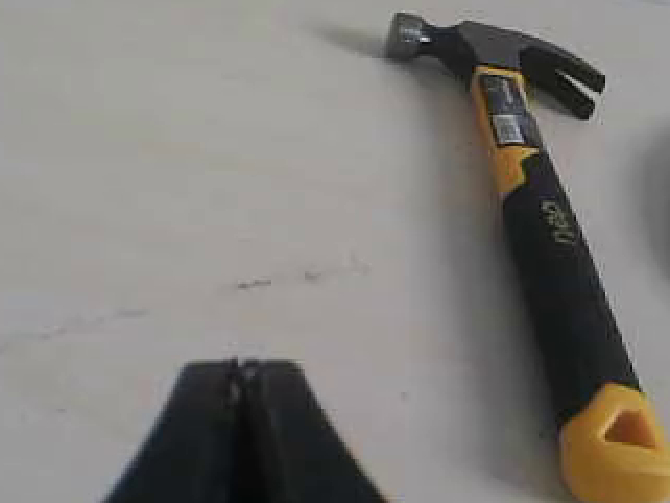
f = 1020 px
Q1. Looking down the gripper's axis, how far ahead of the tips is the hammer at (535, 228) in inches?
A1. approx. 10.6in

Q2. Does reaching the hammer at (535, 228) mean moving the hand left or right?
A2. right

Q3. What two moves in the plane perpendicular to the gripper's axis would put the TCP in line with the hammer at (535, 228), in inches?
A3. 4.6in to the right / 3.7in down

